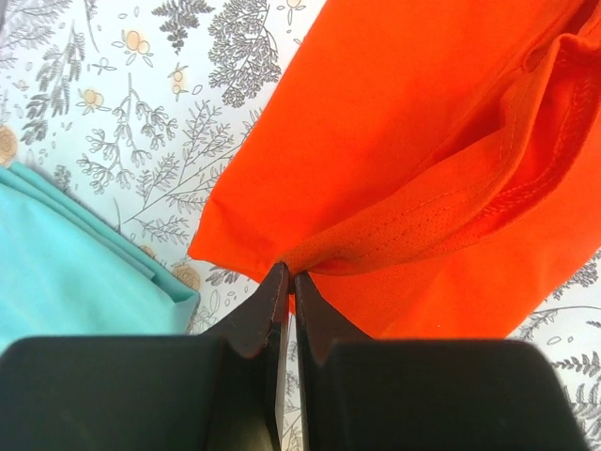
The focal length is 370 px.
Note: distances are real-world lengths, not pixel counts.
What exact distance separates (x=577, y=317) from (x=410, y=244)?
0.157 metres

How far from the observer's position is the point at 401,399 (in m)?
0.030

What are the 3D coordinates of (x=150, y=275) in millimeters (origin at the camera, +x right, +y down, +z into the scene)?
(-113, 37, 291)

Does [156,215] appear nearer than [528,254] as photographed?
No

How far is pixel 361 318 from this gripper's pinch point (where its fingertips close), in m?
0.077

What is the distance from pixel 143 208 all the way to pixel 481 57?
0.846 feet

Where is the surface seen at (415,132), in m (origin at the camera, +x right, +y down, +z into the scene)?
(0.075, -0.059, 0.224)

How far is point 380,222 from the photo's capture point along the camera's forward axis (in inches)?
6.24

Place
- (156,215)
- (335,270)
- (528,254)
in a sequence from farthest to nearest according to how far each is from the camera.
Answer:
(156,215), (528,254), (335,270)

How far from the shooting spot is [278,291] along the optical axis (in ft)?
0.358

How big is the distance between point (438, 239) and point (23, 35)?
342 millimetres

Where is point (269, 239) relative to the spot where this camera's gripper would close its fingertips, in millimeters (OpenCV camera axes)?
(-15, -11, 104)

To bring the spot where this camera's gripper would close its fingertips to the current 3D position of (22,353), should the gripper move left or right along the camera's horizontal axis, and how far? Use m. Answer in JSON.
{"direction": "left", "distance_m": 0.023}

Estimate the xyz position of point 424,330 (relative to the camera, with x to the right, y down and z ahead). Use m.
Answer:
(0.084, 0.064, 0.234)

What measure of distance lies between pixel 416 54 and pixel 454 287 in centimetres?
14.4

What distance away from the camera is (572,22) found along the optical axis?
0.184 m

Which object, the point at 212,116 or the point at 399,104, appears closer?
the point at 399,104

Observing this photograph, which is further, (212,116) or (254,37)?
(212,116)

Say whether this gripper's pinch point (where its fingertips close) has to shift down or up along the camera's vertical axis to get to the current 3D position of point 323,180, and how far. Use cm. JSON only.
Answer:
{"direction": "up", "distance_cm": 5.0}

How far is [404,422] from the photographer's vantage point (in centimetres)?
2.9

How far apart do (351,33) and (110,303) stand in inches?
10.26

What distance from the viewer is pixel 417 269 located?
22.1 centimetres

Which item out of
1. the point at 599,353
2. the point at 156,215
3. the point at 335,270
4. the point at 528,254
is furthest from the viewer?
the point at 156,215

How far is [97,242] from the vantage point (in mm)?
285

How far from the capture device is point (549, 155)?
170mm

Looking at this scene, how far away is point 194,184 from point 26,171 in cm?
14.8

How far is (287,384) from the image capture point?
0.315 feet
